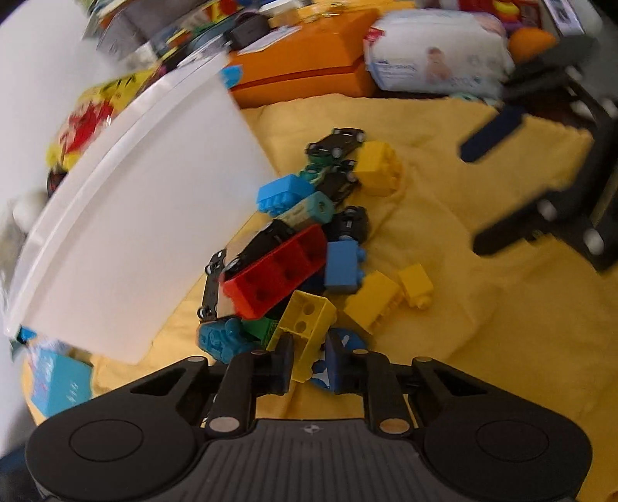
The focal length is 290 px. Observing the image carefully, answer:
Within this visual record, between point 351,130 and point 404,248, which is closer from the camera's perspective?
point 404,248

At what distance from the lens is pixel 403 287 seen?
160 mm

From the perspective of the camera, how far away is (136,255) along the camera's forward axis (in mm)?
187

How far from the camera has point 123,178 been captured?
150 millimetres

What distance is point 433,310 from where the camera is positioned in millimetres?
156

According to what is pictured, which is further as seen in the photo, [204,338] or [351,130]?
[351,130]

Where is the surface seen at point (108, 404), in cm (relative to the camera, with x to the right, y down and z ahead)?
(-5.2, 3.4, 5.6)

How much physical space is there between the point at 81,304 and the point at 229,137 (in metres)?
0.171

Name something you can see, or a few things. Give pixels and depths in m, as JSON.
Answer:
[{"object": "yellow block", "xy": [304, 328], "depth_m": 0.155}]

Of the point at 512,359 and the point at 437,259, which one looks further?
the point at 437,259

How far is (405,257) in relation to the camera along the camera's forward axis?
0.179m

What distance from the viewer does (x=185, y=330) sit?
223 millimetres

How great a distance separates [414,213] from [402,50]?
0.206 meters

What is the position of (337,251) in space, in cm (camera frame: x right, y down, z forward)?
(1.8, -1.4, 17.9)

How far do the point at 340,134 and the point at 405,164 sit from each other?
0.229 ft

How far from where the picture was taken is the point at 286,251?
0.535ft

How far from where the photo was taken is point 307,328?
6.03 inches

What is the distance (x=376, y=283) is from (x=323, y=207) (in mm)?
68
